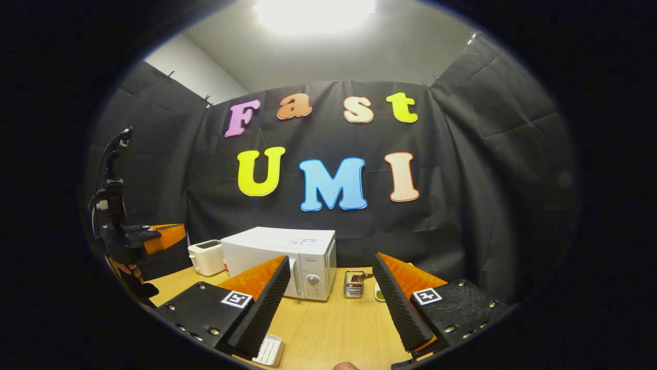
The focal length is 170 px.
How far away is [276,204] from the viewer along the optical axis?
846 mm

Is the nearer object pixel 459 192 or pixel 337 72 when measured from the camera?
pixel 459 192

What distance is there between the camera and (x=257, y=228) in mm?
749

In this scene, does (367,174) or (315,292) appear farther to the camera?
(367,174)

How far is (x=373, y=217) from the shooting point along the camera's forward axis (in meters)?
0.798

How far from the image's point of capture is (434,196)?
75.3 cm

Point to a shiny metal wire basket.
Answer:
(353, 284)

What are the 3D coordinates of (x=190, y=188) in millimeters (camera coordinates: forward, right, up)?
(906, -1050, 2)

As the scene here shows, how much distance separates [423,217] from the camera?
0.755 m

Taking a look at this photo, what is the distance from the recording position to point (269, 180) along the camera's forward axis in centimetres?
85.6

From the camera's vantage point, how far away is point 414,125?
82.2 cm

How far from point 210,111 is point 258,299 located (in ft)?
5.168

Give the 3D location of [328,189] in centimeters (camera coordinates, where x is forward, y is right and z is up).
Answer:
(83.7, -0.8, -0.5)

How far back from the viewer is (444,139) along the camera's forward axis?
2.468 feet

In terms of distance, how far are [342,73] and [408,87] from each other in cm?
151.3

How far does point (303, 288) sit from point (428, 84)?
157.7cm

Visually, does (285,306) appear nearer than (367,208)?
Yes

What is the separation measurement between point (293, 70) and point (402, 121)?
6.525ft
